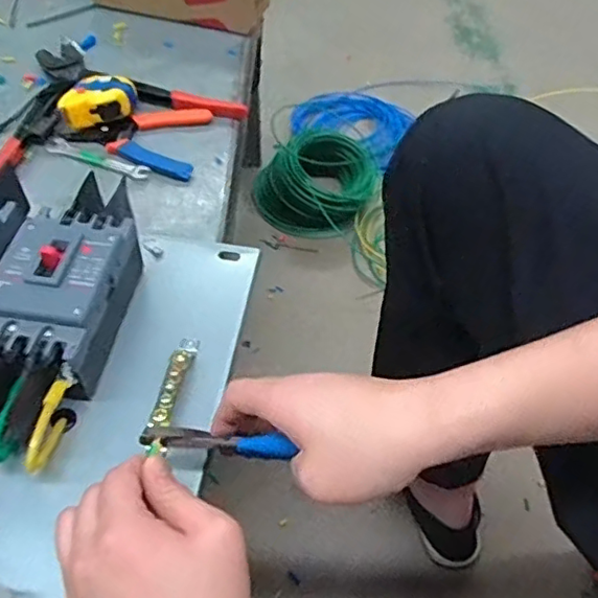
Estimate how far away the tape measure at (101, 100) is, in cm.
65.5
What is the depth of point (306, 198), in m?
1.10
